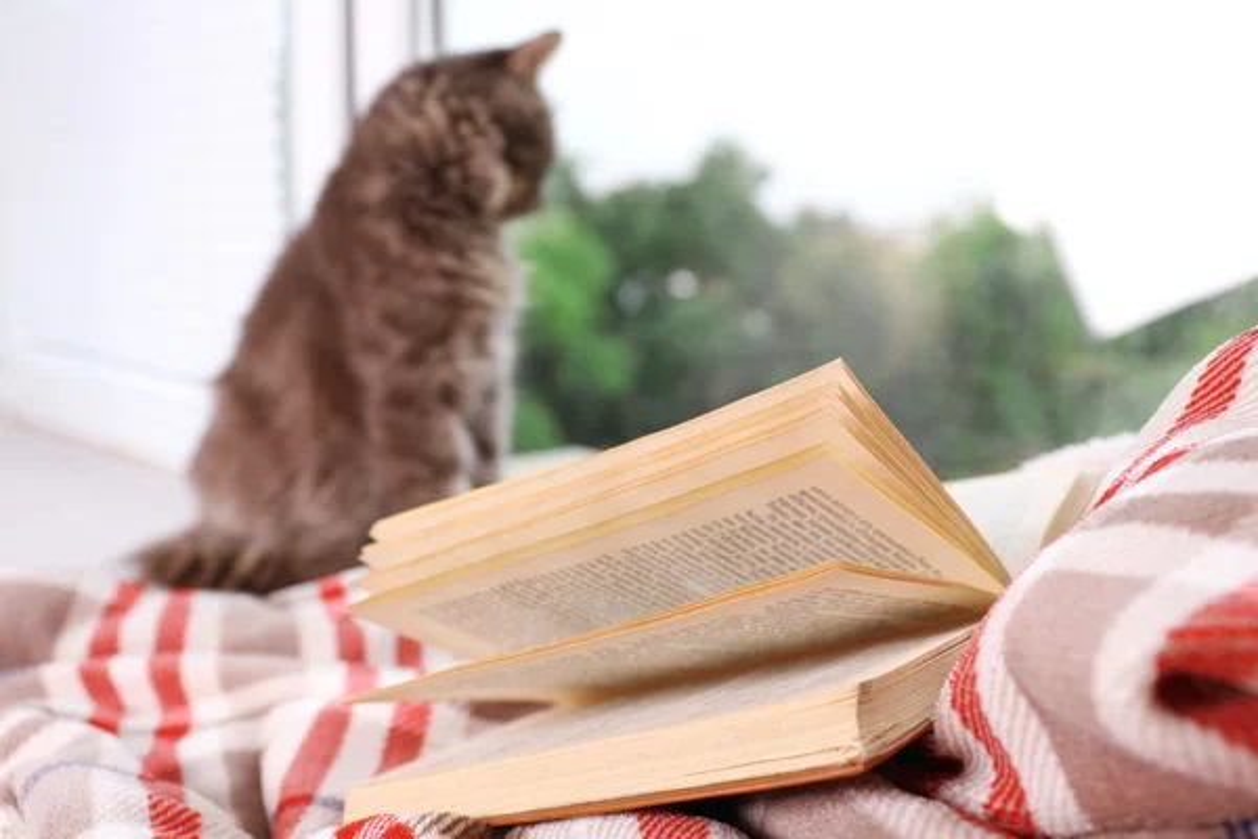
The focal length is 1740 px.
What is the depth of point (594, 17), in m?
1.08
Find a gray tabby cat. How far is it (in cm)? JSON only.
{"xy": [374, 336], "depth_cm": 90.9}
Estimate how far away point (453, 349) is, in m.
0.92
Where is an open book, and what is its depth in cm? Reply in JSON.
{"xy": [699, 607], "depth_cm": 51.7}
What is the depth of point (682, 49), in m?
1.04
